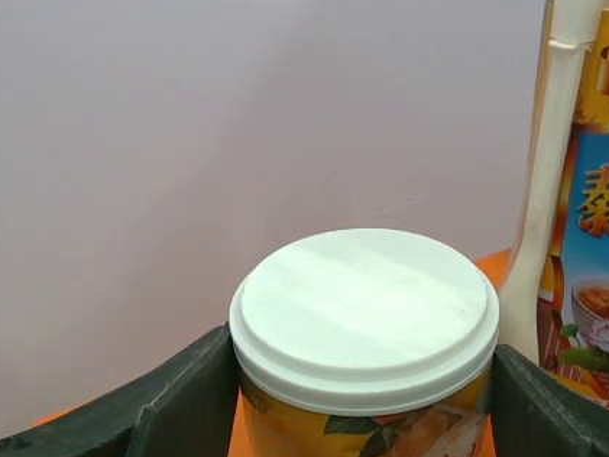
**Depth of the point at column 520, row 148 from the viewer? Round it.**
The point at column 520, row 148 sits 26 inches from the camera.

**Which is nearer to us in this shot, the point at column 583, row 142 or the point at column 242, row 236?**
Of the point at column 583, row 142 and the point at column 242, row 236, nearest the camera position is the point at column 583, row 142.

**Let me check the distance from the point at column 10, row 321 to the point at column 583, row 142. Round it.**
The distance separating the point at column 10, row 321 and the point at column 583, row 142 is roughly 18 inches.

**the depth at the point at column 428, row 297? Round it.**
Relative to the camera, the point at column 428, row 297 sits at a depth of 5 inches.

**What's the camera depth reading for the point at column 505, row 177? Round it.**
The point at column 505, row 177 has a depth from the camera of 26 inches.

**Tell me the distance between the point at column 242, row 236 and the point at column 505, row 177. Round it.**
The distance of the point at column 242, row 236 from the point at column 505, row 177 is about 13 inches.

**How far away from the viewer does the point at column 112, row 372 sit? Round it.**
The camera sees the point at column 112, row 372 at a depth of 20 inches.

